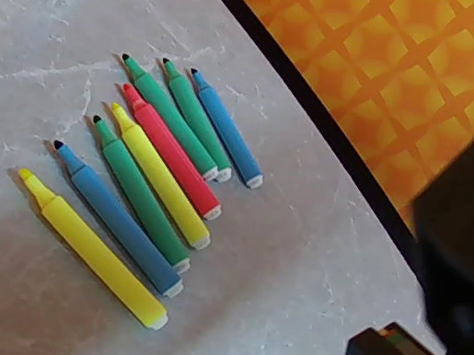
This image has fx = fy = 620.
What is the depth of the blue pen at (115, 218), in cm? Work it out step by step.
Real size: about 12.2 cm
Opposite edges: (54, 142), (177, 293)
Size in pixels = sqrt((177 - 54)^2 + (293 - 142)^2) = 195 px
Distance = focal length * real size / size in pixels = 620 * 12.2 / 195 = 38.8 cm
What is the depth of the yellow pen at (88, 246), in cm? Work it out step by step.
Real size: about 12.5 cm
Opposite edges: (18, 170), (162, 326)
Size in pixels = sqrt((162 - 18)^2 + (326 - 170)^2) = 212 px
Distance = focal length * real size / size in pixels = 620 * 12.5 / 212 = 36.6 cm
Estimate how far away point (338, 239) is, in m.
0.586
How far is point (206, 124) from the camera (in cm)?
49.7
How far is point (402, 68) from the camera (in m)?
0.689
